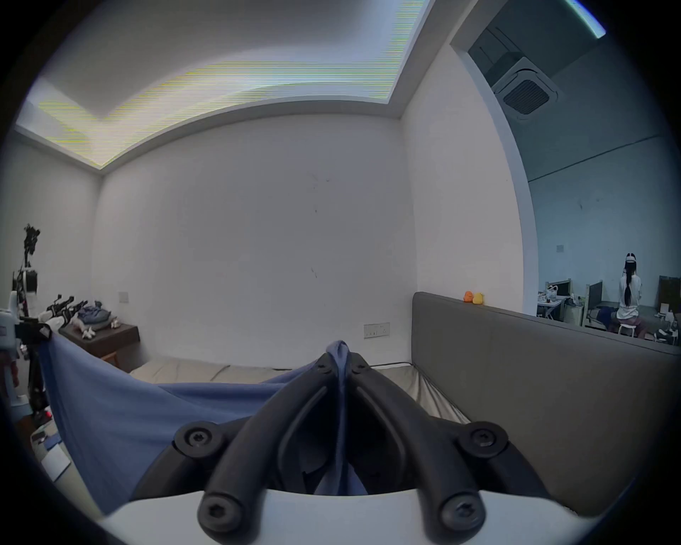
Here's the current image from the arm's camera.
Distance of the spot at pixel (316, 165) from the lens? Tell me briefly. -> Depth: 4.1 feet.
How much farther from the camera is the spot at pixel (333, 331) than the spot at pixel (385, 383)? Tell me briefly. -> That's about 3.9 feet.
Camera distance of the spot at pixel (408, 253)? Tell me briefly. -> 4.2 feet, roughly.
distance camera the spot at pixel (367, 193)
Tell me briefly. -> 4.2 feet from the camera.
